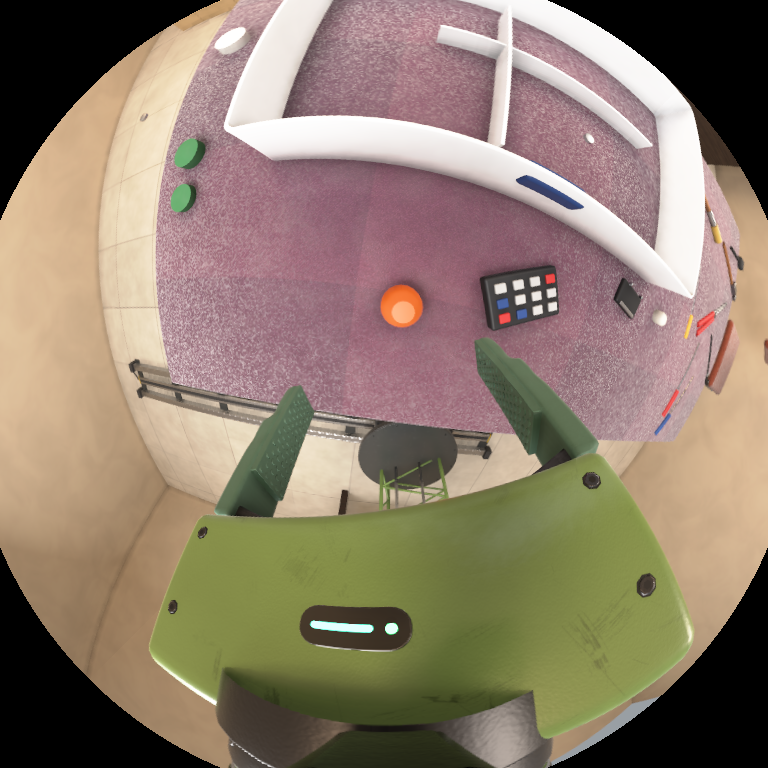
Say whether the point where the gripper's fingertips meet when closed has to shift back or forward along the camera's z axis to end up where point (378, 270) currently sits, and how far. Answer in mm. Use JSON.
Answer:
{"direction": "forward", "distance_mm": 168}

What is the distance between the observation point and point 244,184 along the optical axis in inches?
9.45

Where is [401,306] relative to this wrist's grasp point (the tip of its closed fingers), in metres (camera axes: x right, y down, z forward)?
(0.018, -0.089, 0.143)

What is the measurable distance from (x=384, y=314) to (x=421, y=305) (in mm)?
50

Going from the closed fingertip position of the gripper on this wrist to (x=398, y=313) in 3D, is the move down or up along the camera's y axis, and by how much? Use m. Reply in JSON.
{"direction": "up", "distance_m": 0.082}

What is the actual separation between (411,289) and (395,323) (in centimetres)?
5.0

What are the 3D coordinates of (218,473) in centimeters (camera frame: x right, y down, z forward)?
(-140.3, 75.8, 171.9)

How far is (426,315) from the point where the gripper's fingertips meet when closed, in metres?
0.227

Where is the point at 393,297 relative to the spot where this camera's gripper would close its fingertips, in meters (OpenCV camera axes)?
(0.009, -0.103, 0.150)

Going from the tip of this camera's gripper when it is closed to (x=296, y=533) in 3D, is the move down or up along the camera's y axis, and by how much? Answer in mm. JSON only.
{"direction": "down", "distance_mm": 35}

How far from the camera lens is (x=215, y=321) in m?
0.344

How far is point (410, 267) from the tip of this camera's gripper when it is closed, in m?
0.228

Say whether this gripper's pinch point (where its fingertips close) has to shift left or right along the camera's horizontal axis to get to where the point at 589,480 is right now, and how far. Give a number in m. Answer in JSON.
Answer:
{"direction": "right", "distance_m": 0.037}

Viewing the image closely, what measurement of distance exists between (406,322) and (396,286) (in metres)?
0.056

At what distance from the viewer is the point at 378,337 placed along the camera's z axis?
362 mm

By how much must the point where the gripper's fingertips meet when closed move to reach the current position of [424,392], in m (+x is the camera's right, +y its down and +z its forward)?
(0.064, 0.017, 0.262)

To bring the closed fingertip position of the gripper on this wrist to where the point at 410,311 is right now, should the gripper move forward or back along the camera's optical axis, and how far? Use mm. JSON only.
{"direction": "forward", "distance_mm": 146}

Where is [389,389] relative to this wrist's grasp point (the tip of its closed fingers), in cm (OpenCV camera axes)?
(0.6, 1.2, 25.9)

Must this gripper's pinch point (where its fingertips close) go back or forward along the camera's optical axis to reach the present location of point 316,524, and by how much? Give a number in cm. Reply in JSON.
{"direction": "back", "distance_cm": 9.9}

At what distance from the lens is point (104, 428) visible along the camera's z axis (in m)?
1.101
